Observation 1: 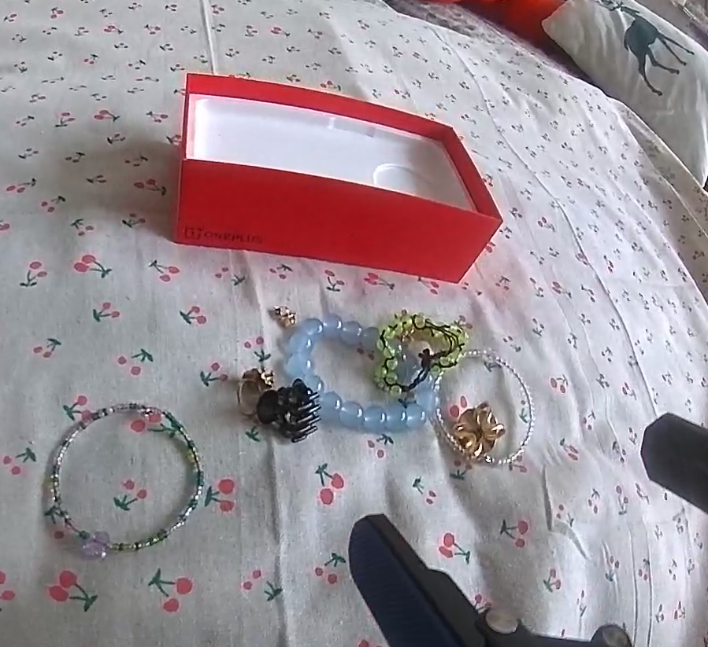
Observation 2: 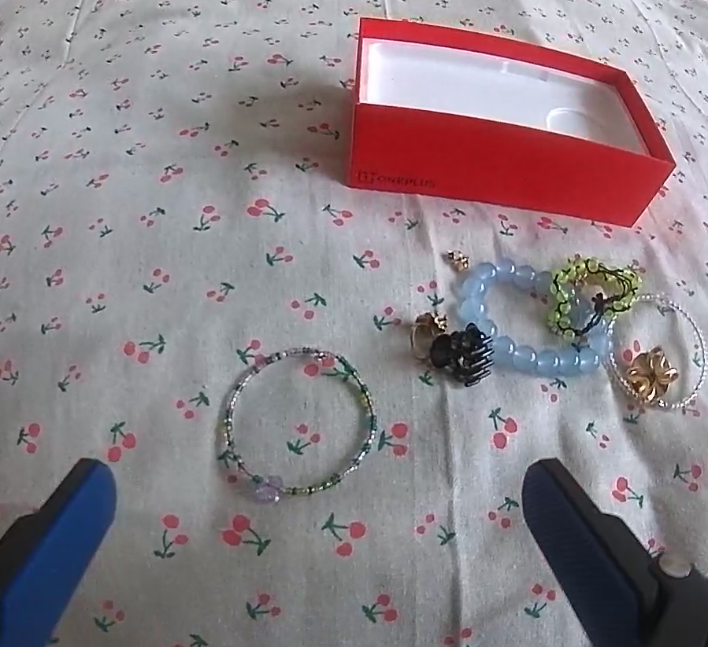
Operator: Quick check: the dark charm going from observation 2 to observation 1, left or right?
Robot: Left
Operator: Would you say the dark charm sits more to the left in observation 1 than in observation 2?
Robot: Yes
